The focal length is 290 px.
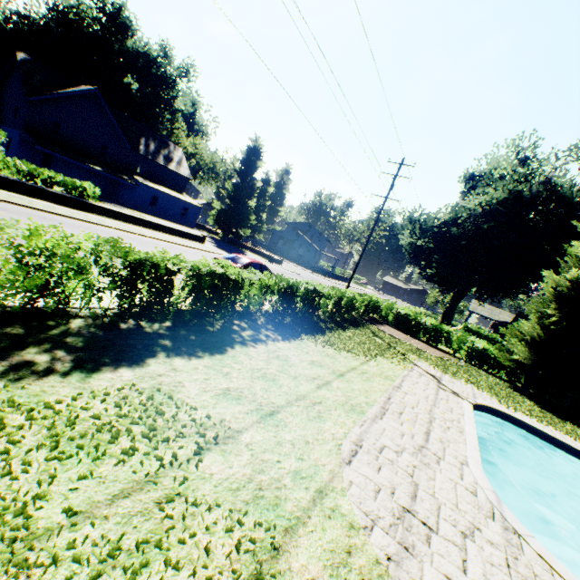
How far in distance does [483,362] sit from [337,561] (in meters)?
23.2

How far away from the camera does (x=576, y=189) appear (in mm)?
33156

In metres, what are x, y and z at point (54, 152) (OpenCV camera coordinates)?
(-23.12, -13.50, 28.52)

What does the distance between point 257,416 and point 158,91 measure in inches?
2449

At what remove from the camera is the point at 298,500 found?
12.9 ft

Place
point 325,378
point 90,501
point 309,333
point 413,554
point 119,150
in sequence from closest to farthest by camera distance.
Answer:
point 90,501
point 413,554
point 325,378
point 309,333
point 119,150

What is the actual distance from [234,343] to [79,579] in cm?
596

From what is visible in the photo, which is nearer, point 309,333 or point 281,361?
point 281,361

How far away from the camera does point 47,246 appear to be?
4938mm

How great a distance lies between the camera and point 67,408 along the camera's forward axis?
12.7 feet

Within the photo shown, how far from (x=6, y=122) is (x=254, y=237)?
133 ft

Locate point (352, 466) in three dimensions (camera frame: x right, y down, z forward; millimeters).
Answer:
(1101, 3082, 5070)

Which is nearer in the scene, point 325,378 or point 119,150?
point 325,378

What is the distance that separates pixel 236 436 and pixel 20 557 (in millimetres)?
2672

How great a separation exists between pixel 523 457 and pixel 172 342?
14871mm

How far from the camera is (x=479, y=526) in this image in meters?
4.87

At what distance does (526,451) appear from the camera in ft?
39.9

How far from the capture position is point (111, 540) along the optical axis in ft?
8.84

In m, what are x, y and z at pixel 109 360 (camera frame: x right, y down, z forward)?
(-3.28, 1.28, 5.27)

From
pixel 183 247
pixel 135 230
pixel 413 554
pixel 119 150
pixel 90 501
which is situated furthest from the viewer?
pixel 119 150

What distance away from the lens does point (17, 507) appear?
8.51 feet

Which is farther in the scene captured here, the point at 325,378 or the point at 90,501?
the point at 325,378

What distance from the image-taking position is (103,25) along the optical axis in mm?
44000
